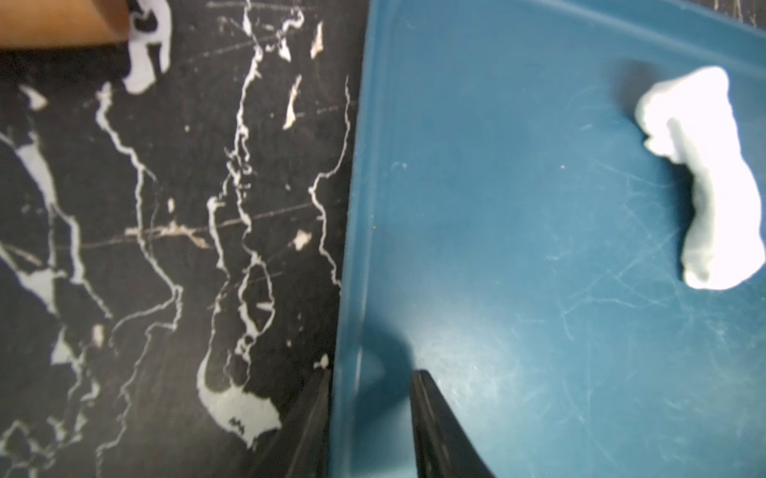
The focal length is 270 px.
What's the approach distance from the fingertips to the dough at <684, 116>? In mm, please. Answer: 50 millimeters.
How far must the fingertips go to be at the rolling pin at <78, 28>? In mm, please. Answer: 129 millimeters.
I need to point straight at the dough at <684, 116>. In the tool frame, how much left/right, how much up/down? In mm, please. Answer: Right: 121 millimeters, up: 79 millimeters.
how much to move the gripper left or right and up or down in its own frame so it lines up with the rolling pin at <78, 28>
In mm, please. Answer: Left: 77 millimeters, up: 101 millimeters.
